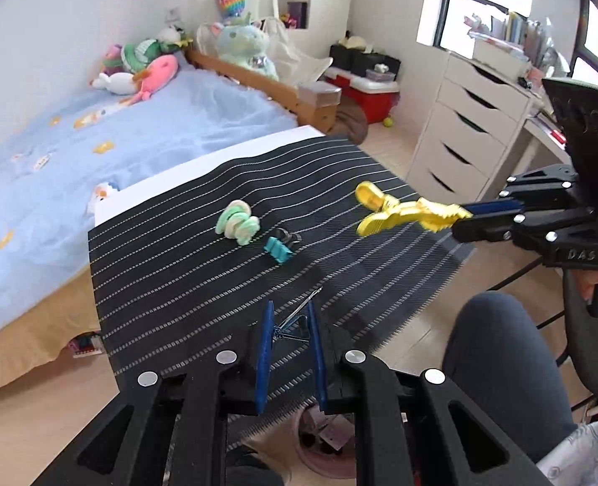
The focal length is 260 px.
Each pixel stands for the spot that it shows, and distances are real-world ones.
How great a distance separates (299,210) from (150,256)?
0.578ft

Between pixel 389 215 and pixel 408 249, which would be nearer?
pixel 389 215

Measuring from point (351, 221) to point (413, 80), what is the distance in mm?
1538

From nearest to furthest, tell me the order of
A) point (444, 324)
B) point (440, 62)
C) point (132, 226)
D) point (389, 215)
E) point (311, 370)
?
1. point (389, 215)
2. point (311, 370)
3. point (132, 226)
4. point (444, 324)
5. point (440, 62)

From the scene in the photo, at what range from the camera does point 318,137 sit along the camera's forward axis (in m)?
0.413

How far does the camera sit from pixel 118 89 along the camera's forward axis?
763 mm

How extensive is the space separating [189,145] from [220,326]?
0.378m

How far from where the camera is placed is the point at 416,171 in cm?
101.7

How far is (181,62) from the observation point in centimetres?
92.5

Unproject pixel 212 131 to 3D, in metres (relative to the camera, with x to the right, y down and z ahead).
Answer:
(-0.178, -0.231, 0.476)

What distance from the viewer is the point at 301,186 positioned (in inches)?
12.92

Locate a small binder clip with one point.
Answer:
(292, 330)

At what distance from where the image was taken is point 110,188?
0.389 meters

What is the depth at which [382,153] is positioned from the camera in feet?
4.281

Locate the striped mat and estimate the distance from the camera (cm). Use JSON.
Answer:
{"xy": [187, 263], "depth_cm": 24.3}

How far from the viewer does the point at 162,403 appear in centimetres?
5.8

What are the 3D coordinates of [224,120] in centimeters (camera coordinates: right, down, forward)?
(-17.9, -29.7, 55.8)

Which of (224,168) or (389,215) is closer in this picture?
(389,215)

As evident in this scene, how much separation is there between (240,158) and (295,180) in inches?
3.54
